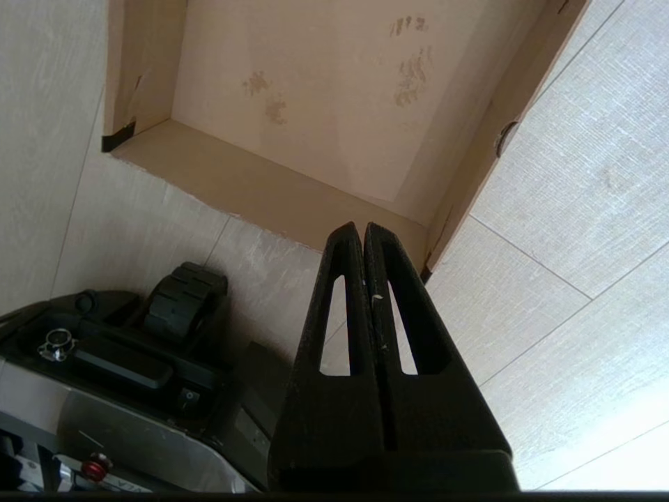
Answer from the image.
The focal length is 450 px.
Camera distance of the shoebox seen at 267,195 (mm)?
452 millimetres
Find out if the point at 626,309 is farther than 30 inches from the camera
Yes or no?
no
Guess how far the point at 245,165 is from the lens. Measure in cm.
48.0 centimetres
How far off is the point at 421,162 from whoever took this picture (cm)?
46.8 centimetres
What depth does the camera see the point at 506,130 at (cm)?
33.1 centimetres
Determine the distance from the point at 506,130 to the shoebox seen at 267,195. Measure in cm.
23.0 centimetres
